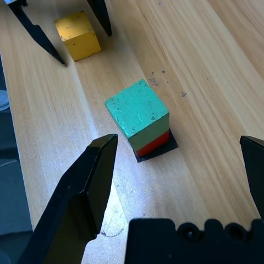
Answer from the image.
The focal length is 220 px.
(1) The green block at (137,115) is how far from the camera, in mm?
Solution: The camera is 182 mm from the green block at (137,115).
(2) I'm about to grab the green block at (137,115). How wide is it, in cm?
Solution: About 4.2 cm across.
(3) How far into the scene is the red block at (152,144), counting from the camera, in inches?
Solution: Maybe 9.1 in.
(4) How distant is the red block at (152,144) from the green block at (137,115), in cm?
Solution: approx 5.7 cm
